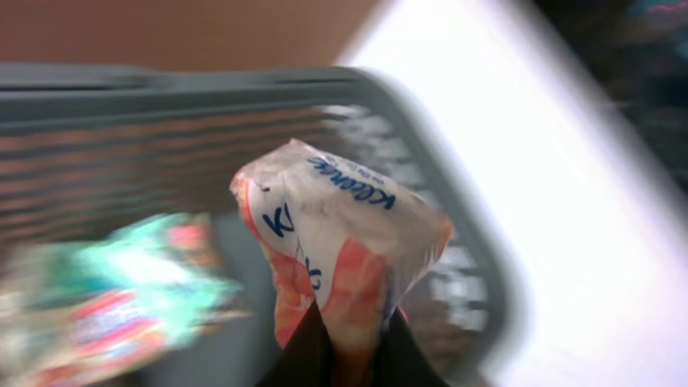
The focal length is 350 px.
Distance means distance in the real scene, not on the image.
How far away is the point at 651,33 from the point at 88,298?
2.271ft

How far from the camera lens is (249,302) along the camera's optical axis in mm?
438

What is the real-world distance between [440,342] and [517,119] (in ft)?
1.122

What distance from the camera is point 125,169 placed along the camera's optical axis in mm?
278

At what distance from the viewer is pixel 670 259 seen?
424 mm

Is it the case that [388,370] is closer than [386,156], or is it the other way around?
[388,370]

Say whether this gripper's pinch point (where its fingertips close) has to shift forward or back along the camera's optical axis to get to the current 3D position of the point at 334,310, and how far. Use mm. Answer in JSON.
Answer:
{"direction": "back", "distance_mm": 26}

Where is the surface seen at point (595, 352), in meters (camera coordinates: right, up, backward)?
(0.367, -0.233, -0.510)

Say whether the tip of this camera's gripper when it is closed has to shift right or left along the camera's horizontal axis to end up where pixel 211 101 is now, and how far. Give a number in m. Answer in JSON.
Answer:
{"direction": "left", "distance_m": 0.104}

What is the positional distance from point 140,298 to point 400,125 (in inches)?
12.43

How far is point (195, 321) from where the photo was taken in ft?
1.112

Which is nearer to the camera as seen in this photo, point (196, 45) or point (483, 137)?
point (483, 137)

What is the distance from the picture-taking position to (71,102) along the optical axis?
20.7cm

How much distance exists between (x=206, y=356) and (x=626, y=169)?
1.815 feet

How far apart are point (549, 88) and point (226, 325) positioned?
51.8 centimetres

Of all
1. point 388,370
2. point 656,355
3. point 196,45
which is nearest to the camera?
point 388,370

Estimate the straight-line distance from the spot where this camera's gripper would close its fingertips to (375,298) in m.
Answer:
0.032

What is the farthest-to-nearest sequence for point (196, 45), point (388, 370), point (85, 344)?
point (196, 45) → point (85, 344) → point (388, 370)

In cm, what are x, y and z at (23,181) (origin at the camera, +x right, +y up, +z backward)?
(-21.7, 0.9, -23.2)

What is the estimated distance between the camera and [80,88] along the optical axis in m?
0.211

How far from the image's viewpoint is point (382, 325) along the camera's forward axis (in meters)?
0.069

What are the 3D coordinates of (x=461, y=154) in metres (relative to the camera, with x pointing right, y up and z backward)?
(0.191, 0.066, -0.579)

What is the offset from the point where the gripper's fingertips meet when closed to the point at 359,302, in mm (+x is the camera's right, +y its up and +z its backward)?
(4, 13, 28)

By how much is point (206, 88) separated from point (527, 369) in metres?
0.653

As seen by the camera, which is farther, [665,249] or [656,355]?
[656,355]

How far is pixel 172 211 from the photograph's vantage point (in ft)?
1.236

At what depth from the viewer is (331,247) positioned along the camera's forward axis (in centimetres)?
7.0
